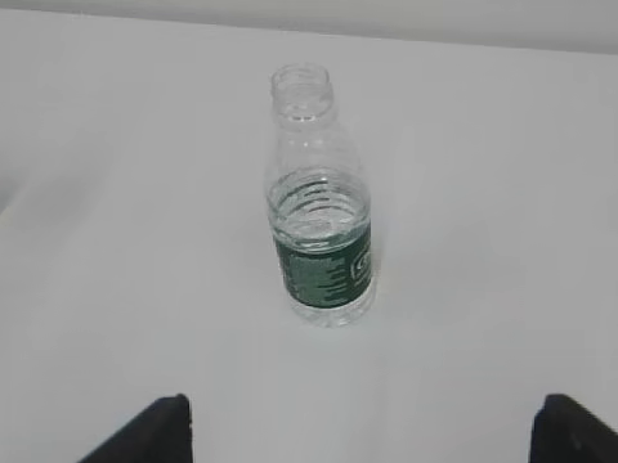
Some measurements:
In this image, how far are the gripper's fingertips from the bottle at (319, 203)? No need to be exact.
approx. 0.24 metres
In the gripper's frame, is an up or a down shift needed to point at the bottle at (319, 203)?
down
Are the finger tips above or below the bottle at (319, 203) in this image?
below
